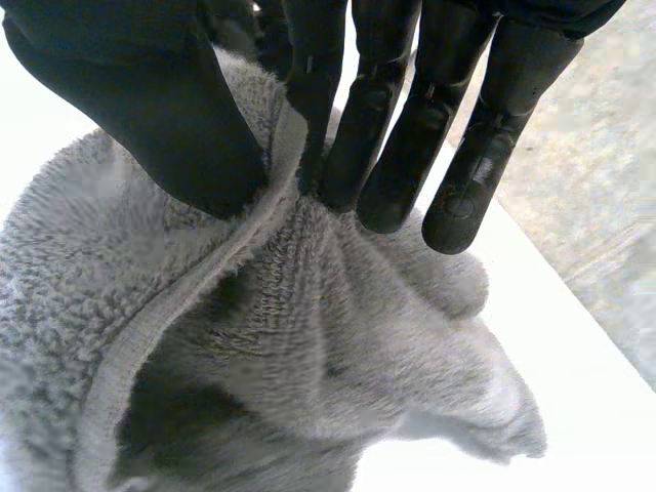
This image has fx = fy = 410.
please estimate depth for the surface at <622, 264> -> approximately 57.6 centimetres
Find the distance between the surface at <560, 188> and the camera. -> approximately 64.8 centimetres
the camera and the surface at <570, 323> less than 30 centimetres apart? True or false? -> false
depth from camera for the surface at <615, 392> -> approximately 48.7 centimetres
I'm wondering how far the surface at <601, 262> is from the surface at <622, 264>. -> approximately 2.7 centimetres
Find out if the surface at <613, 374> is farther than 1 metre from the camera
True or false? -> false
